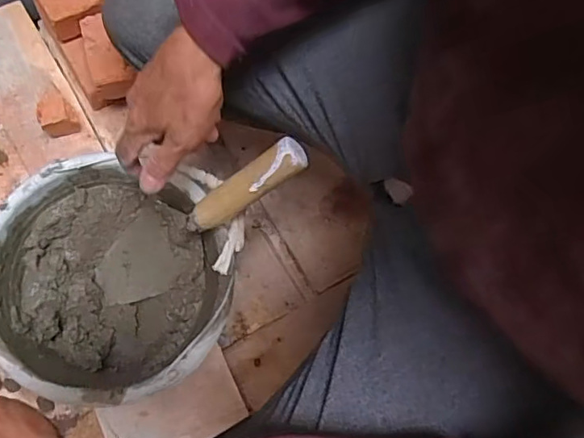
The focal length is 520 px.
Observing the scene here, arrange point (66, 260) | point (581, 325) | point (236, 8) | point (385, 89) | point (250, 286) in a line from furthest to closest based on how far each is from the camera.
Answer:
point (250, 286) → point (66, 260) → point (385, 89) → point (236, 8) → point (581, 325)

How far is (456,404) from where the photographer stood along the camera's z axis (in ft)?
1.09

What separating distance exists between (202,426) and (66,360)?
7.25 inches

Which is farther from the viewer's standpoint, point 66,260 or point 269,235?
point 269,235

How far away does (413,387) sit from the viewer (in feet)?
1.11

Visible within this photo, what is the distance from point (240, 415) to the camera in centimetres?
62.1

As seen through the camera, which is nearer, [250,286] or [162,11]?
[162,11]

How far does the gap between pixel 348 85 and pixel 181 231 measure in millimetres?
225

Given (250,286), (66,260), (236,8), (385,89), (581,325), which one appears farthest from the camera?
(250,286)

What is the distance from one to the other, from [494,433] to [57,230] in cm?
43.7

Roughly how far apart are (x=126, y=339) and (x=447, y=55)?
0.44 metres

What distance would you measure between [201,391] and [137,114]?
0.37 meters

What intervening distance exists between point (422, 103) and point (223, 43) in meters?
0.14

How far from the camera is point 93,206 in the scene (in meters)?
0.54

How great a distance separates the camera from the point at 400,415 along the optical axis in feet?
1.06

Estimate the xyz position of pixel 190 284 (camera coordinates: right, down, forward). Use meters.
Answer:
(-0.111, 0.070, 0.551)

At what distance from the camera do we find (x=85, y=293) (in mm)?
547

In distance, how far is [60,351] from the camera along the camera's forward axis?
0.52m

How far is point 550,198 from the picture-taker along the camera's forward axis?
9.57 inches

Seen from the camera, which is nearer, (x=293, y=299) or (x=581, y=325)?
(x=581, y=325)

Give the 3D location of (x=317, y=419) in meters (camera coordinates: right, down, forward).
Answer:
(0.013, 0.120, 0.321)

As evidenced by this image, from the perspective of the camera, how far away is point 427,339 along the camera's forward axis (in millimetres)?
363

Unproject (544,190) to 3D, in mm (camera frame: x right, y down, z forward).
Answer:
(104, -12, 246)
